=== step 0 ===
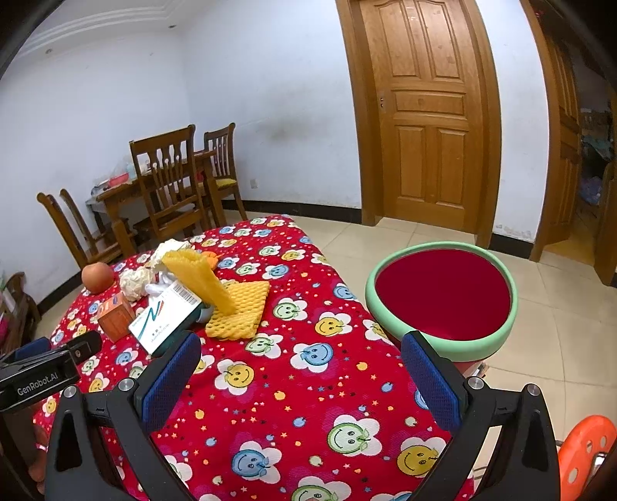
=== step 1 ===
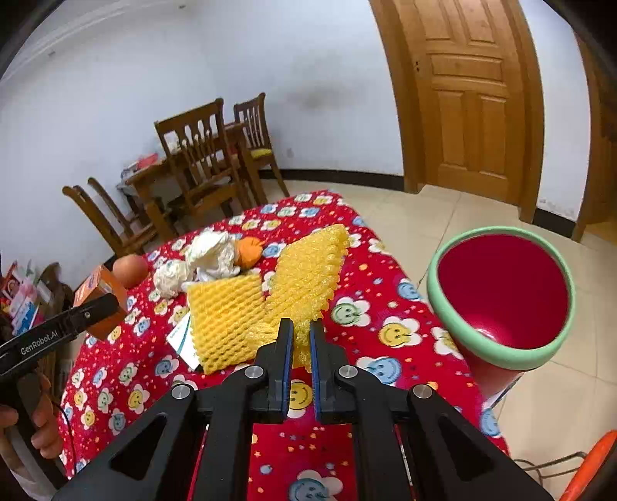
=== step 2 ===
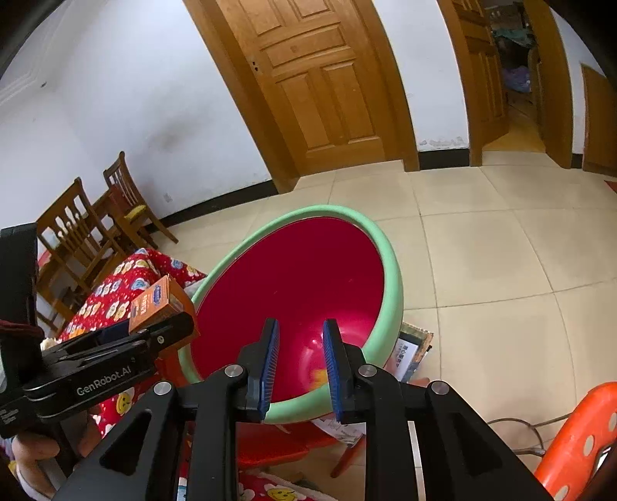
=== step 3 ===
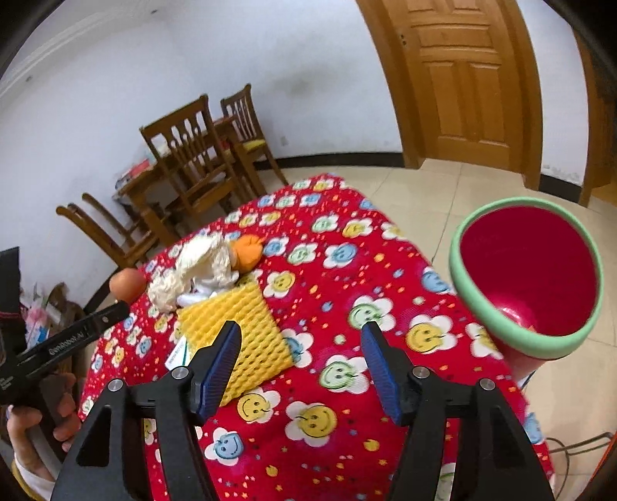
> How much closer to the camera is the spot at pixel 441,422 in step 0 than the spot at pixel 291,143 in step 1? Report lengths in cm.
197.3cm
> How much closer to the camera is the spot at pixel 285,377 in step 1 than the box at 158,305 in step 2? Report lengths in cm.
7.9cm
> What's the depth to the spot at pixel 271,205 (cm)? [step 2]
around 160.8cm
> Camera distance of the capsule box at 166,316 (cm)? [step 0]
around 23.1cm
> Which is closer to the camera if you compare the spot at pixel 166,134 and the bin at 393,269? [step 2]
the bin at 393,269
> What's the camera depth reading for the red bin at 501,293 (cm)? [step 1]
around 33.9cm
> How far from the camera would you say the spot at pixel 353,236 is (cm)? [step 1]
around 33.3cm
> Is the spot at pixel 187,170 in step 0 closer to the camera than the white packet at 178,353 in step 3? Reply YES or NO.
NO
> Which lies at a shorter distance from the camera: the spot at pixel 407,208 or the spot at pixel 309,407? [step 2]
the spot at pixel 309,407
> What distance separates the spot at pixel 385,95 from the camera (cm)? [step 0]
around 133.2cm
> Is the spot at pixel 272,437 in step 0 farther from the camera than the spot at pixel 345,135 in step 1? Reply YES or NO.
NO
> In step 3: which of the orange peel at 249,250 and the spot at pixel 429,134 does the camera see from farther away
the spot at pixel 429,134
